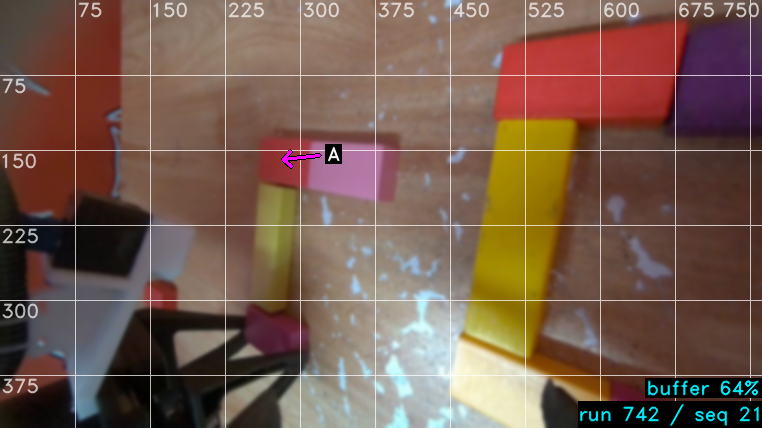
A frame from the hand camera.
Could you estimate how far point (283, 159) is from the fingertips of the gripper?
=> 0.175 meters
